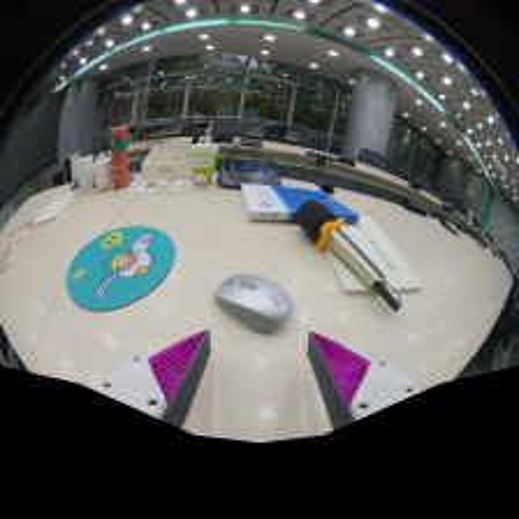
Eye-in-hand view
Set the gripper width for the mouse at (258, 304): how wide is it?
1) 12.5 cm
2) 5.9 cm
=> 2)
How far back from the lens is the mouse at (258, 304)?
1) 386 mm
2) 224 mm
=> 2)
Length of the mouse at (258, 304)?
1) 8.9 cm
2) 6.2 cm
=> 1)
